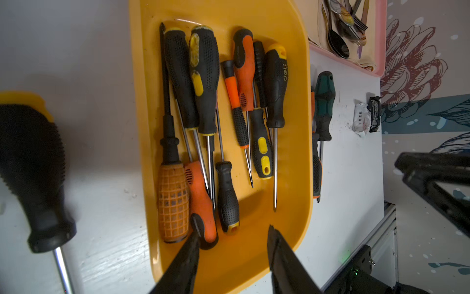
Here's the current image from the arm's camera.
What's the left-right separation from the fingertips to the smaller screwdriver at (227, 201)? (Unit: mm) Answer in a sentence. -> Measured sideways from the fingers, the position of the smaller screwdriver at (227, 201) is 7 mm left.
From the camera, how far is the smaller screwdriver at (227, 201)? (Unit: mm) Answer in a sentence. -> The smaller screwdriver at (227, 201) appears at a camera distance of 175 mm.
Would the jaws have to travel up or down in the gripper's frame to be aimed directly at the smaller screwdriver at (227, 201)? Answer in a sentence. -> In the gripper frame, the vertical direction toward the smaller screwdriver at (227, 201) is down.
